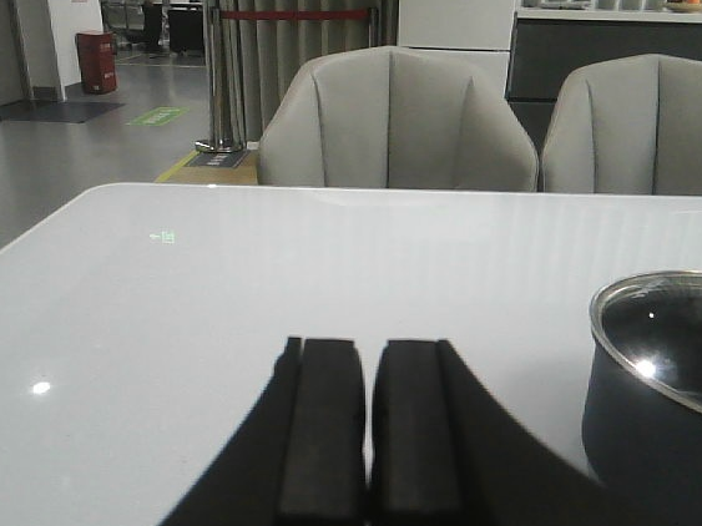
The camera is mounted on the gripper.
- Which one is deeper in the image, the spot at (485, 100) or the spot at (448, 355)? Reply in plain English.
- I think the spot at (485, 100).
- Which one is deeper in the image, the spot at (10, 492) or the spot at (316, 345)? Reply in plain English.
- I think the spot at (10, 492).
- Which one is deeper in the image, the spot at (599, 229) or the spot at (67, 414)? Reply in plain English.
- I think the spot at (599, 229).
- How far off is the spot at (168, 367) from whoever took this picture? (in millimeters) Reply in plain English.
- Depth: 460 millimetres.
- Estimate how far the spot at (168, 367) lies from the spot at (599, 229) in the physical scene. (in millimeters) Reply in plain English.
- ~523 millimetres
- Taking depth into account, what's the distance between the spot at (448, 355) and the spot at (67, 414)? (in millimeters) Reply in plain English.
- 375 millimetres or so.
